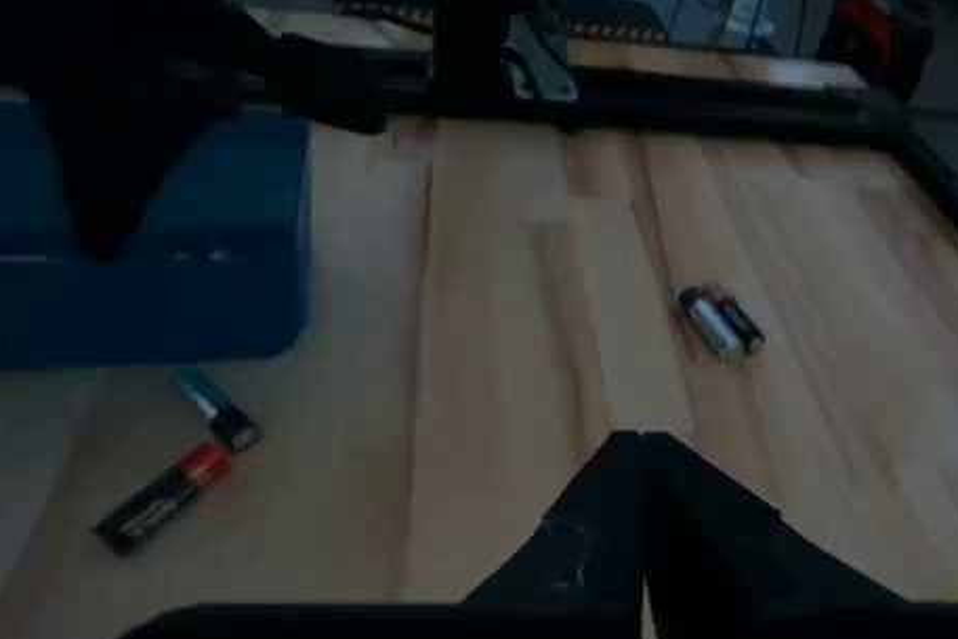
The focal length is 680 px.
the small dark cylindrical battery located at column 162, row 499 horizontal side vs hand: Left.
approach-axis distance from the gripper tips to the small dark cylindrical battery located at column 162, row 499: 125 mm.
